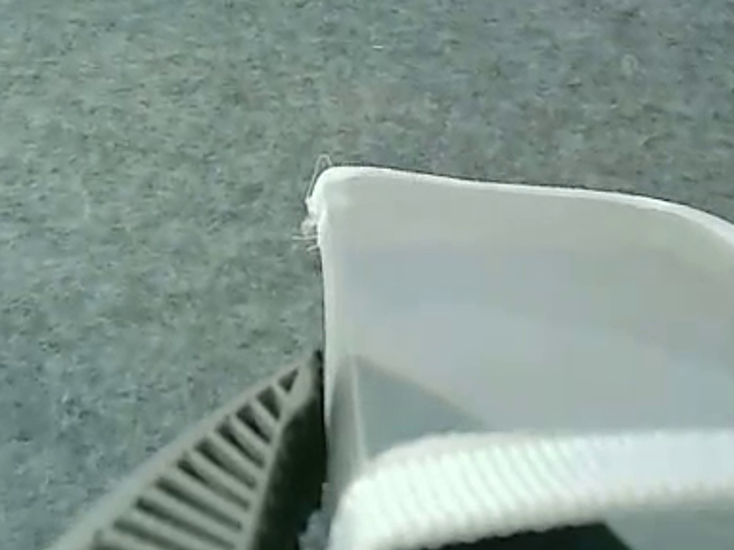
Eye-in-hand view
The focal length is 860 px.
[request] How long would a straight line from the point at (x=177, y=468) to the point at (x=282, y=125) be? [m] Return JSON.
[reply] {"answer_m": 0.264}
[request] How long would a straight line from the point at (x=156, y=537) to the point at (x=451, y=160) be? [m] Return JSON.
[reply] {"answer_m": 0.274}
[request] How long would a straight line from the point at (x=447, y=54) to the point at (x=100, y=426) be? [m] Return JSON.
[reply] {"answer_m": 0.222}
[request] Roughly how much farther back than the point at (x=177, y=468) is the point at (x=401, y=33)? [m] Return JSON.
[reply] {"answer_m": 0.294}
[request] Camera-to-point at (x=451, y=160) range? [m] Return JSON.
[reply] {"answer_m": 0.352}
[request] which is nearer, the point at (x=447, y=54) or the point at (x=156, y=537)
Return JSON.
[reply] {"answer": "point at (x=156, y=537)"}
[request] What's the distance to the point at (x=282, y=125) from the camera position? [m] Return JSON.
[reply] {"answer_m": 0.355}
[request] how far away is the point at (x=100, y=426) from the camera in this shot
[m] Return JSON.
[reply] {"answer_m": 0.271}
